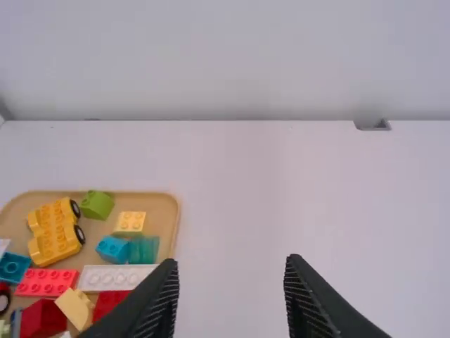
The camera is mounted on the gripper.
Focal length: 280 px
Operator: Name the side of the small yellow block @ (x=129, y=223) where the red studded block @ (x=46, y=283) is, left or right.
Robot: Left
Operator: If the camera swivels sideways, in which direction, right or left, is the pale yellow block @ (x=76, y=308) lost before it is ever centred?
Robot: Right
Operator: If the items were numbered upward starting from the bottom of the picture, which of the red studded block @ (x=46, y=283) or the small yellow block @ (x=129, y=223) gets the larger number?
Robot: The small yellow block
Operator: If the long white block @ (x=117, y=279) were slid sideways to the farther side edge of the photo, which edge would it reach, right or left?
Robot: Right
